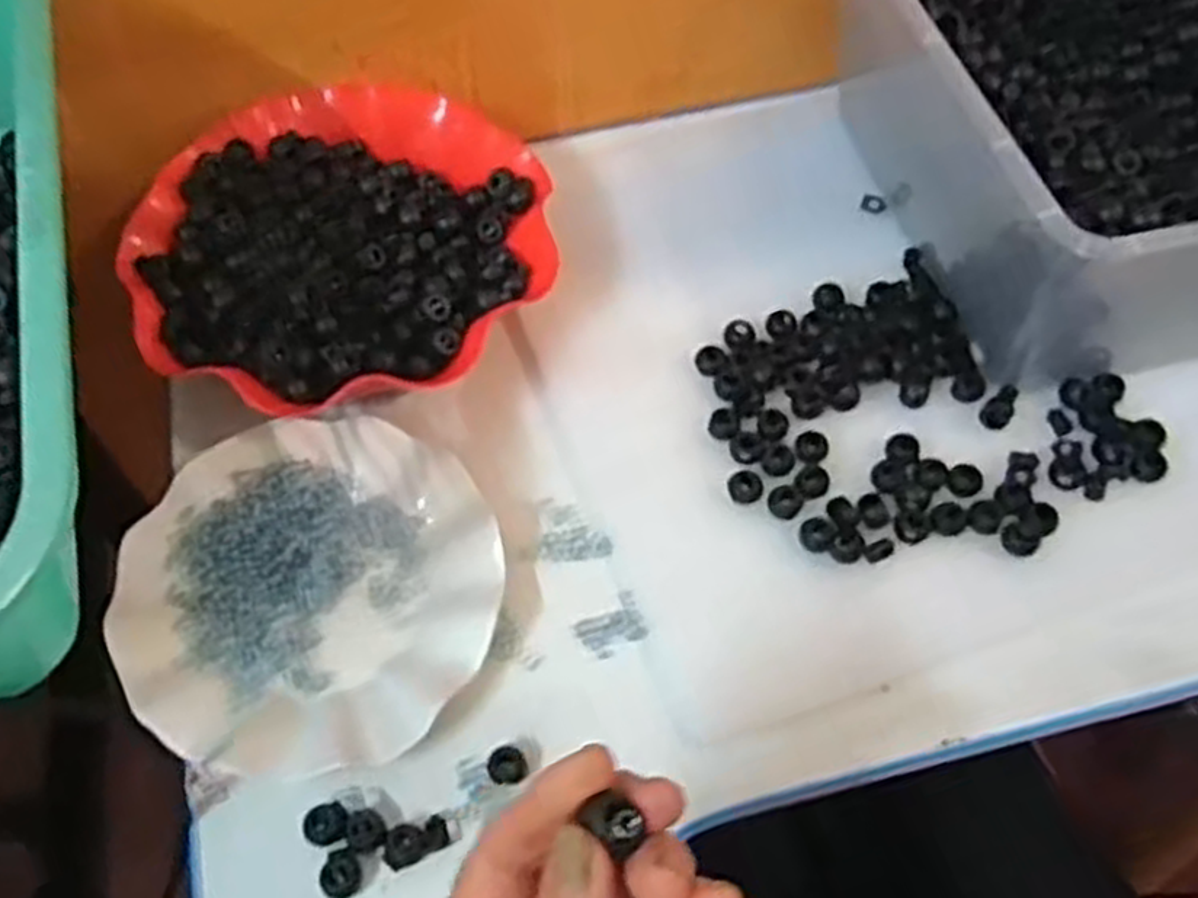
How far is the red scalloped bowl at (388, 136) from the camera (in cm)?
58.6
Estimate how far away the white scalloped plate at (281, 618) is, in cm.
50.7
